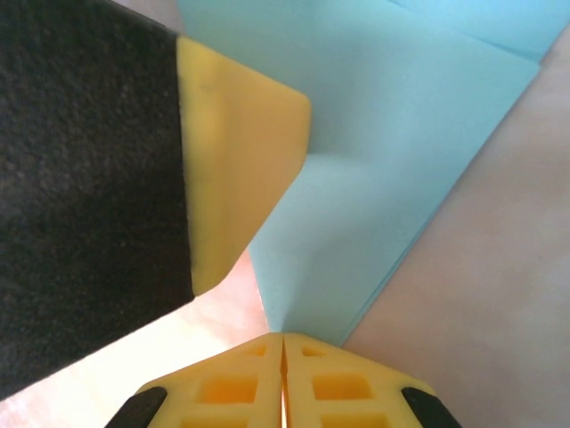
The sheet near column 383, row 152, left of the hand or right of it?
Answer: Right, as far as I can tell.
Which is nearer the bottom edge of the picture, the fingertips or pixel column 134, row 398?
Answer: Pixel column 134, row 398 is nearer the bottom of the picture than the fingertips.
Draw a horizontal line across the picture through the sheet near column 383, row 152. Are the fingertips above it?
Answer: No.
